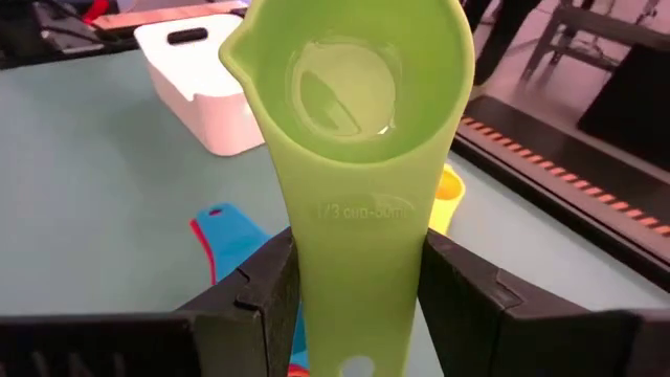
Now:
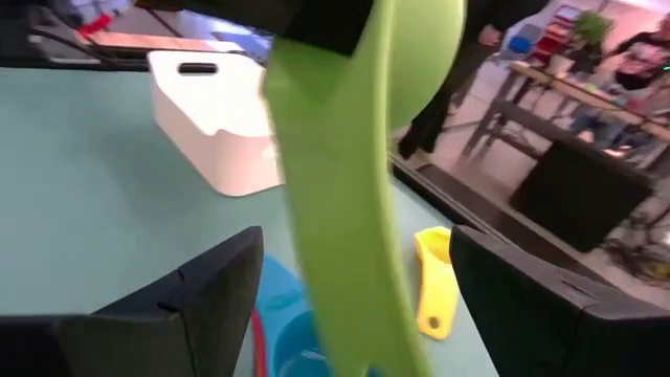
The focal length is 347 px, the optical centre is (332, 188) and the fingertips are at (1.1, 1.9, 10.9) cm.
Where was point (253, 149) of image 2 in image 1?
[231, 108]
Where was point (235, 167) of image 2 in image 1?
[220, 128]
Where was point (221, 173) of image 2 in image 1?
[210, 136]
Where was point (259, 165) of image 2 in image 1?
[242, 123]
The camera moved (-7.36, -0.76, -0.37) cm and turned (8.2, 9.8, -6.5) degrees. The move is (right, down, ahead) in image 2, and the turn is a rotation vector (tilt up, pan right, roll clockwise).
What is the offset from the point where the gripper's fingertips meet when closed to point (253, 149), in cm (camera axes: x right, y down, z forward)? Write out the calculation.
Same point in image 1: (231, 108)
Lens distortion: small
Corrected for the turn = (231, 108) rotated by (-8.2, -9.8, 6.5) degrees = (174, 141)
Parallax in x = 174 − 253 = -79 px
Pixels from centre = 174 − 332 = -158 px
Depth = (focal length × move right − pixels from centre × move ahead) / parallax = (347 × (-7.36) − (-158) × (-0.37)) / (-79) = (-2553.92 − 58.46) / (-79) = -2612.38 / (-79) = 33.1 cm
Right of the camera = (x − centre x) × depth / focal length = (253 − 332) × 33.1 / 347 = -7.5 cm
Down from the camera = (y − centre y) × depth / focal length = (149 − 188) × 33.1 / 347 = -3.7 cm
From the fingertips = (right, down, depth) − fingertips = (-7.5, -3.7, 33.1) − (1.1, 1.9, 10.9) = (-8.6, -5.6, 22.2) cm
If I closed now, would that point be between the fingertips? no
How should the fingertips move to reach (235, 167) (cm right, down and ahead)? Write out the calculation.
Same point in image 1: (220, 128)
Lens distortion: small
Corrected for the turn = (220, 128) rotated by (-8.2, -9.8, 6.5) degrees = (158, 159)
Parallax in x = 158 − 235 = -77 px
Pixels from centre = 158 − 332 = -174 px
Depth = (focal length × move right − pixels from centre × move ahead) / parallax = (347 × (-7.36) − (-174) × (-0.37)) / (-77) = (-2553.92 − 64.38) / (-77) = -2618.3 / (-77) = 34.0 cm
Right of the camera = (x − centre x) × depth / focal length = (235 − 332) × 34.0 / 347 = -9.5 cm
Down from the camera = (y − centre y) × depth / focal length = (167 − 188) × 34.0 / 347 = -2.1 cm
From the fingertips = (right, down, depth) − fingertips = (-9.5, -2.1, 34.0) − (1.1, 1.9, 10.9) = (-10.6, -4.0, 23.1) cm
If I closed now, would that point be between the fingertips? no
